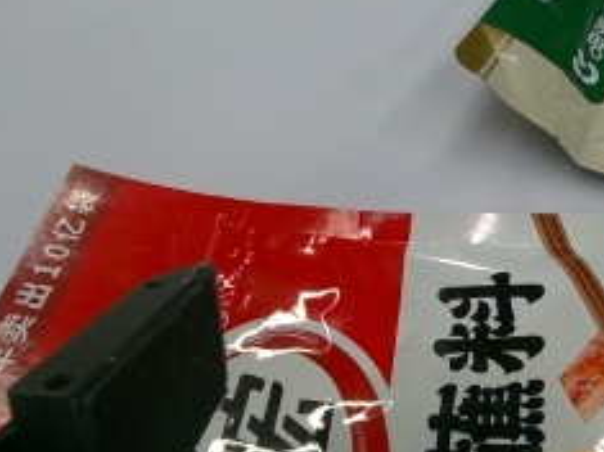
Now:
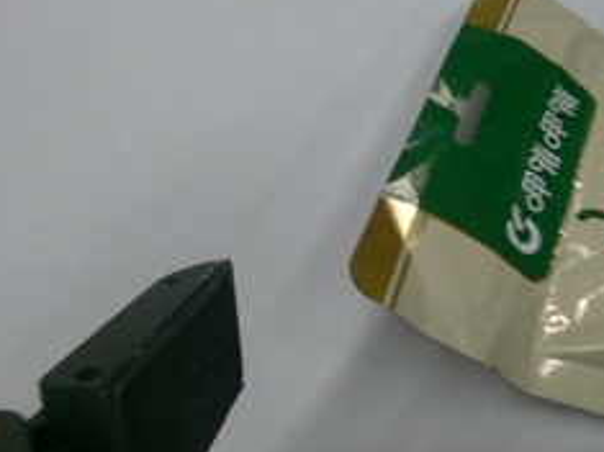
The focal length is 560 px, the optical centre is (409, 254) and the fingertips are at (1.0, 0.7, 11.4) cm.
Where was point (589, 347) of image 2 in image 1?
out of view
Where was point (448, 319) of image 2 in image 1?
[524, 100]
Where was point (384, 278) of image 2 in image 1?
[479, 63]
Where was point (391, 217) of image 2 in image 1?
[485, 35]
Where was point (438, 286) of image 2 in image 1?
[518, 80]
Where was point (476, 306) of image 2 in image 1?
[546, 98]
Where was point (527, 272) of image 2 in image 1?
[587, 96]
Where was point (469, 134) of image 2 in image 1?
out of view
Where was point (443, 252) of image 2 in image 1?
[523, 63]
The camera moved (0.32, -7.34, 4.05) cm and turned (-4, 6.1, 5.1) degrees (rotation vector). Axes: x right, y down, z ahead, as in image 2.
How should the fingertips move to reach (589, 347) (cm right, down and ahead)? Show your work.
In image 1: out of view, so can't triangulate
Depth ≈ 13.2 cm
Right of the camera = (x − centre x) × depth ÷ focal length = (589 − 409) × 13.2 ÷ 560 = 4.2 cm
Down from the camera = (y − centre y) × depth ÷ focal length = (347 − 254) × 13.2 ÷ 560 = 2.2 cm
Offset = (right, down, depth) − fingertips = (4.2, 2.2, 13.2) − (1.0, 0.7, 11.4) = (3.2, 1.5, 1.8) cm
Between the fingers? no
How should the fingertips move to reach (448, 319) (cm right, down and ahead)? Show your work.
In image 1: (524, 100)
Lens distortion: small
Corrected for the turn = (524, 100) rotated by (4, -6.1, -5.1) degrees = (449, 53)
Parallax in y = 53 − 319 = -266 px
Pixels from centre = 53 − 254 = -201 px
Depth = (focal length × move down − pixels from centre × move ahead) ÷ parallax = (560 × (-7.34) − (-201) × 4.05) ÷ (-266) = (-4110.4 − (-814.05)) ÷ (-266) = -3296.35 ÷ (-266) = 12.4 cm
Right of the camera = (x − centre x) × depth ÷ focal length = (448 − 409) × 12.4 ÷ 560 = 0.9 cm
Down from the camera = (y − centre y) × depth ÷ focal length = (319 − 254) × 12.4 ÷ 560 = 1.4 cm
Offset = (right, down, depth) − fingertips = (0.9, 1.4, 12.4) − (1.0, 0.7, 11.4) = (-0.1, 0.7, 1.0) cm
Between the fingers? maybe
